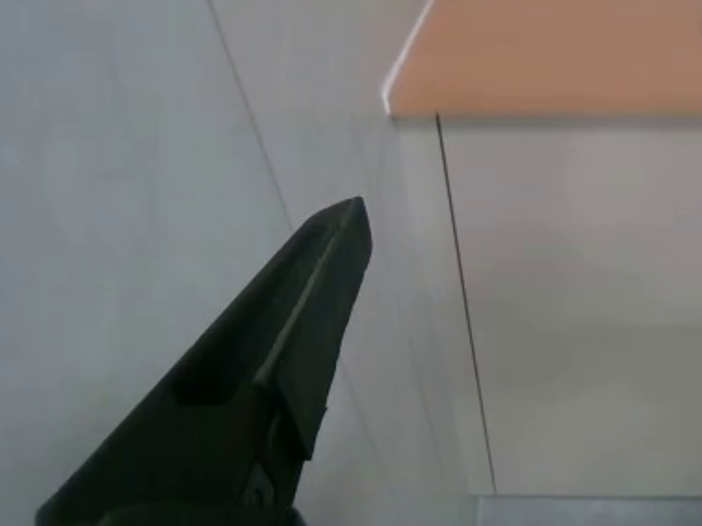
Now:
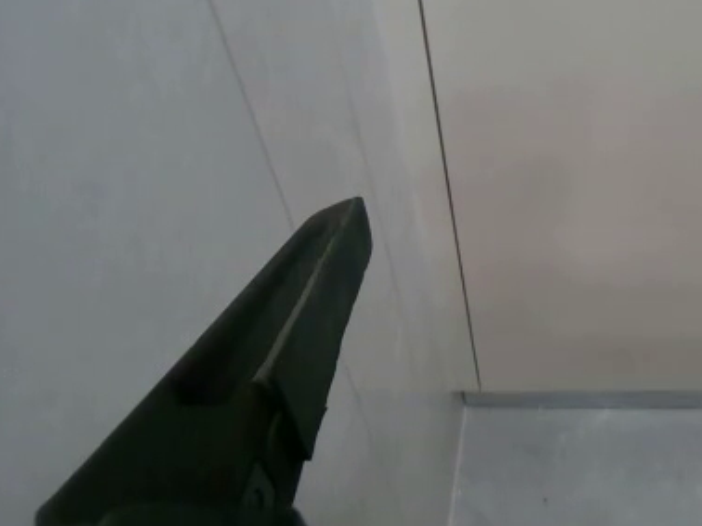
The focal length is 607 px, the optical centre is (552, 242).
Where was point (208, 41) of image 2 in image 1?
[351, 442]
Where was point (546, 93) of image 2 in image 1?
[547, 323]
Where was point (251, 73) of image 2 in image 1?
[367, 431]
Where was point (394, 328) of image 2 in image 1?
[436, 488]
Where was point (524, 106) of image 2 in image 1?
[531, 330]
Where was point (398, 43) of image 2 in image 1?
[440, 299]
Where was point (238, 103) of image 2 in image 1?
[362, 457]
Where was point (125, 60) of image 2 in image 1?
[323, 496]
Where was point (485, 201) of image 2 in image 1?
[502, 382]
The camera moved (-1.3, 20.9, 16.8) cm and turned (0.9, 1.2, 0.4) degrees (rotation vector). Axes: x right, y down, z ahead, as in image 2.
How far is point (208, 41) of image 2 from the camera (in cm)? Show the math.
Match in image 1: (351, 442)
Lens distortion: small
Corrected for the turn = (351, 442) rotated by (-0.9, -1.2, -0.4) degrees = (337, 456)
Parallax in y = 456 - 41 = 415 px
Pixels from centre = 456 - 242 = 214 px
Depth = (focal length * move down - pixels from centre * move ahead) / parallax = (607 * 20.9 - 214 * 16.8) / 415 = (12686.3 - 3595.2) / 415 = 9091.1 / 415 = 21.9 cm
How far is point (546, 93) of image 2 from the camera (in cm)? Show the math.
Match in image 1: (547, 323)
Lens distortion: small
Corrected for the turn = (547, 323) rotated by (-0.9, -1.2, -0.4) degrees = (535, 333)
Parallax in y = 333 - 93 = 240 px
Pixels from centre = 333 - 242 = 91 px
Depth = (focal length * move down - pixels from centre * move ahead) / parallax = (607 * 20.9 - 91 * 16.8) / 240 = (12686.3 - 1528.8) / 240 = 11157.5 / 240 = 46.5 cm
